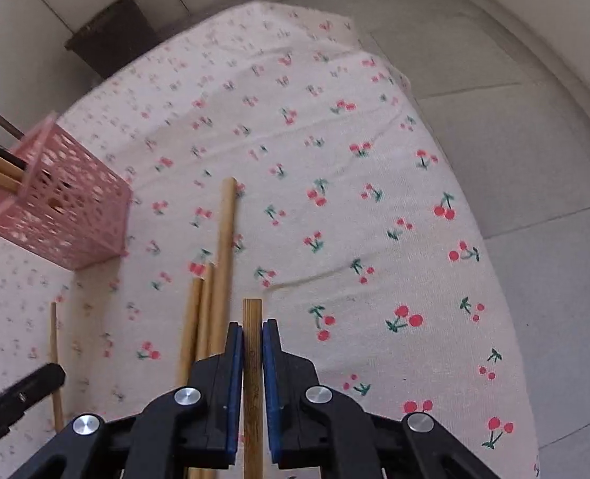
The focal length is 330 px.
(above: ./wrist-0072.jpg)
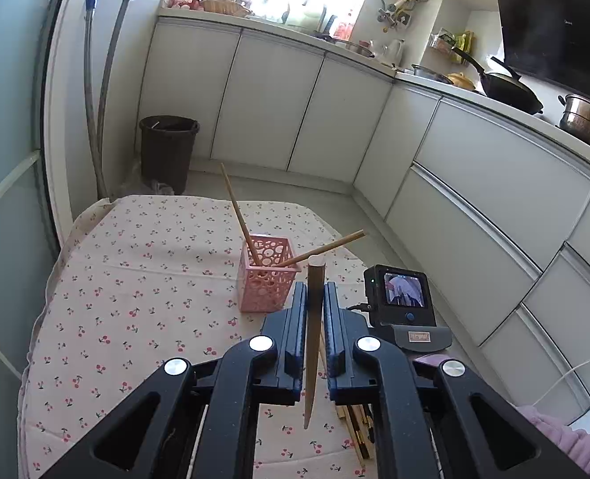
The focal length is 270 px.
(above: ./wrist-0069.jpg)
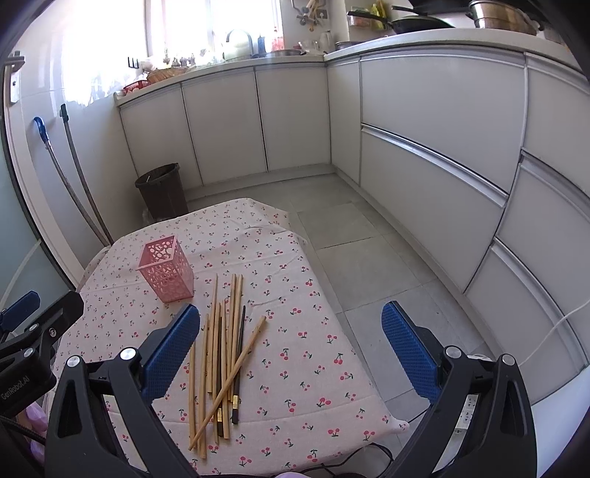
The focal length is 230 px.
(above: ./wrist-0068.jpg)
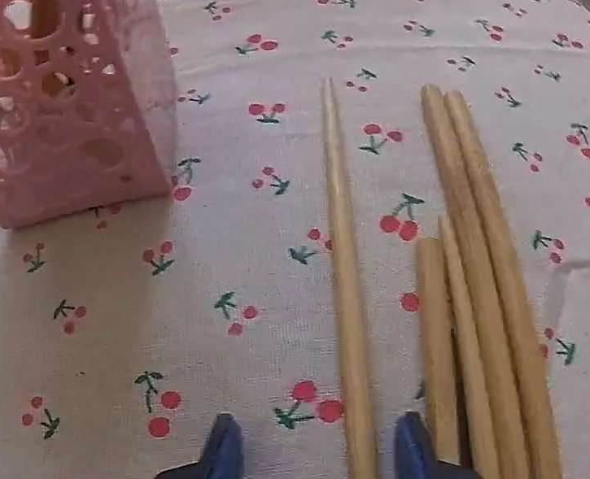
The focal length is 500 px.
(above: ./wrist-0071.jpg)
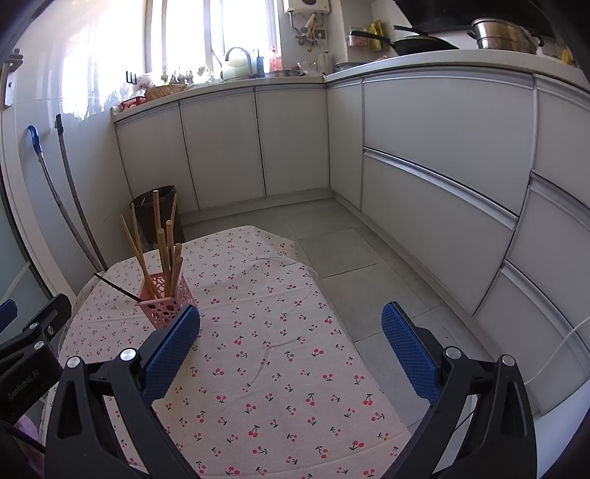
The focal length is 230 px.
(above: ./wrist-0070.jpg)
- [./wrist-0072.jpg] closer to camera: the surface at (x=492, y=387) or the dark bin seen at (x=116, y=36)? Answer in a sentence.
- Between the dark bin seen at (x=116, y=36) and the surface at (x=492, y=387), the nearer to the camera turns out to be the surface at (x=492, y=387).
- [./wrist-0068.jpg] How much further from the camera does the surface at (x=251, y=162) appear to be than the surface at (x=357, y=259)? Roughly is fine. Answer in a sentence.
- The offset in depth of the surface at (x=251, y=162) relative to the surface at (x=357, y=259) is 46 cm.
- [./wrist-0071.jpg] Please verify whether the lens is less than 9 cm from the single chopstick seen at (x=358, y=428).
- no
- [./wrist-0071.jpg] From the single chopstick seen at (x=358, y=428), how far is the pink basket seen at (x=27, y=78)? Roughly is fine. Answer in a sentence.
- As the crow flies, the single chopstick seen at (x=358, y=428) to the pink basket seen at (x=27, y=78) is 12 cm.
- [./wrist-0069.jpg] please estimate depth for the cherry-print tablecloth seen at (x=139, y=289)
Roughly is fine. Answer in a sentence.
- Along the camera's viewing axis, the cherry-print tablecloth seen at (x=139, y=289) is 38 cm out.
